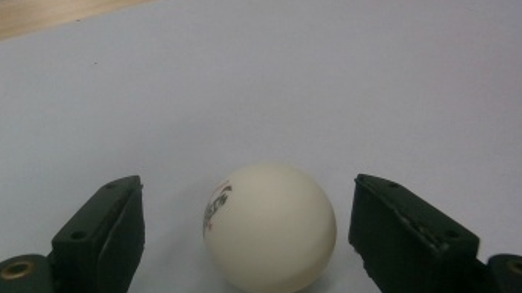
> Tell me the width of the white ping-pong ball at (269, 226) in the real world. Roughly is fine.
3cm
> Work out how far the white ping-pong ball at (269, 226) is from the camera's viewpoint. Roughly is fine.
7cm
